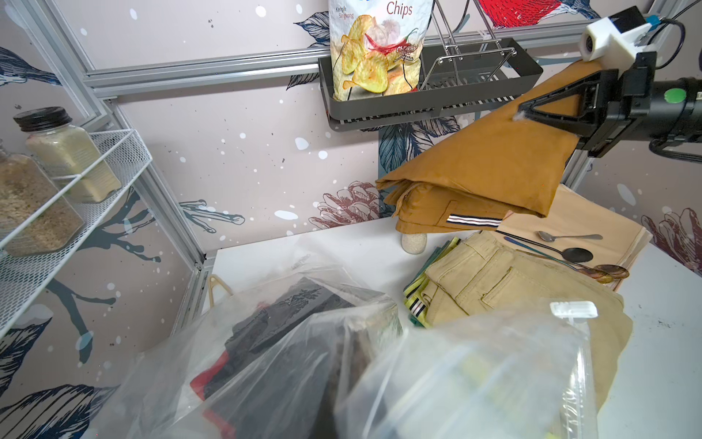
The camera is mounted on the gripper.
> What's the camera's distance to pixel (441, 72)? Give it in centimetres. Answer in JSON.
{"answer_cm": 52.8}
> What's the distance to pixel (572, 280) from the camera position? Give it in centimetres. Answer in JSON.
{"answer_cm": 44.6}
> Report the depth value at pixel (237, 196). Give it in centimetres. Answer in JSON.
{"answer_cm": 65.4}
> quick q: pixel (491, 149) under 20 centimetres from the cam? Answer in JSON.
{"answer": false}
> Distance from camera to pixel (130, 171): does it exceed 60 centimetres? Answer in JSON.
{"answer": false}
